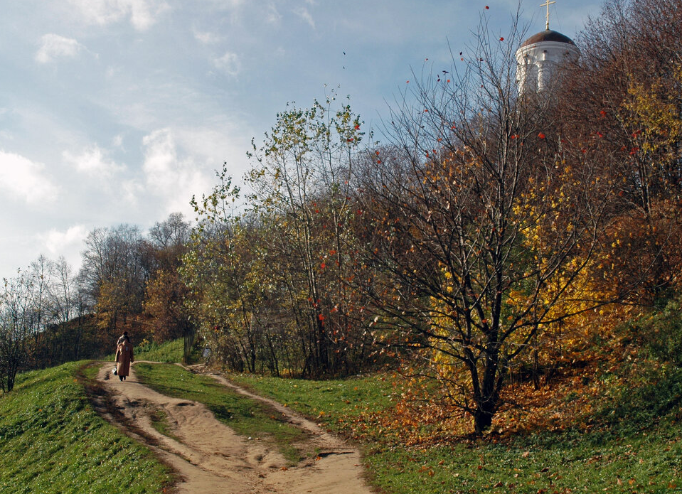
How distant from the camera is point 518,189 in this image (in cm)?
1469

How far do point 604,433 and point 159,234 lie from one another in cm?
7305

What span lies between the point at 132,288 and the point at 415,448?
55682mm

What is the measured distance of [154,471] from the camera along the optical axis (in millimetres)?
10475

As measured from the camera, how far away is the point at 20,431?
15557mm

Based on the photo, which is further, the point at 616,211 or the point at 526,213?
the point at 616,211

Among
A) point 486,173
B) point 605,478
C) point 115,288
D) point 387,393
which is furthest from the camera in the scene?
point 115,288

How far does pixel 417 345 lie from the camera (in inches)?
449

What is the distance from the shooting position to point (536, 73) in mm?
30447

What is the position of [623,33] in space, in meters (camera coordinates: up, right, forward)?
(8.70, 11.48, 23.15)

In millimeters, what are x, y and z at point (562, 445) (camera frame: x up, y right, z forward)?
(-3618, 4031, 10219)

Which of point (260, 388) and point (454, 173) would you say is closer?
point (454, 173)

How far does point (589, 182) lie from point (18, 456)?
48.9ft

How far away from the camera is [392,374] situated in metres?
19.7

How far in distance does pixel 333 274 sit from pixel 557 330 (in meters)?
10.2

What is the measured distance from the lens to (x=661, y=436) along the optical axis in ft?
29.8

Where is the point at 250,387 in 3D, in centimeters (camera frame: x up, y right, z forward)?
(-538, -345, 2148)

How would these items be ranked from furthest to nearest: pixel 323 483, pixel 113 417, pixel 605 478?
pixel 113 417 → pixel 323 483 → pixel 605 478

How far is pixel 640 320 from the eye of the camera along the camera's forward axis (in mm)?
14256

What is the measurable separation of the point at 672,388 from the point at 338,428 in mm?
7764

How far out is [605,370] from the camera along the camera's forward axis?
1321cm

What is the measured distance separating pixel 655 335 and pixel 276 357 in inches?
793

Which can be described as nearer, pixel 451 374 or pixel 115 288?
pixel 451 374
